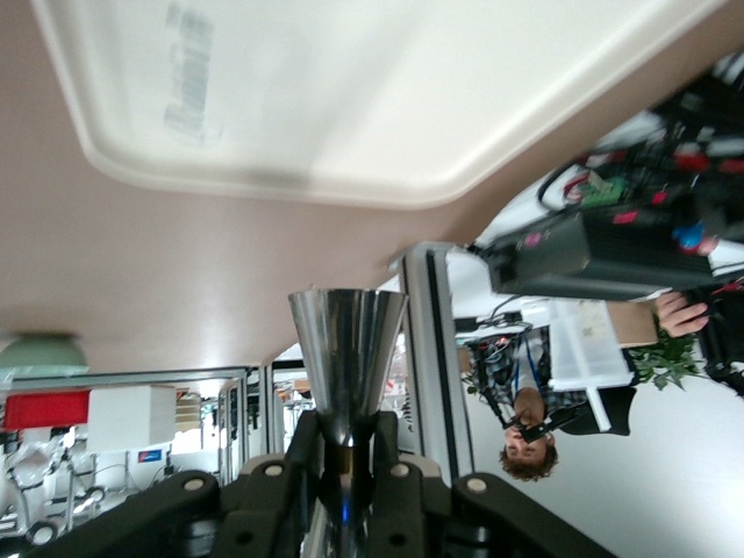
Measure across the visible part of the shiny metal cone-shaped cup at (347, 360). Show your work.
Physical size ≈ 5.0 cm
Endpoints: (347, 290), (347, 446)
Size in pixels = 446 - 290 = 156 px
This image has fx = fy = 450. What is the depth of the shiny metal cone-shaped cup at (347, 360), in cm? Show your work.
Depth = focal length · physical size / size in pixels = 450 · 5.0 / 156 = 14.4 cm
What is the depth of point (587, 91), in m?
0.212
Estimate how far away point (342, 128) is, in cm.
24.4
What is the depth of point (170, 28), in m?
0.170
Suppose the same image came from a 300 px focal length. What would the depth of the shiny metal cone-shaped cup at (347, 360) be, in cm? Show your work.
Depth = focal length · physical size / size in pixels = 300 · 5.0 / 156 = 9.6 cm
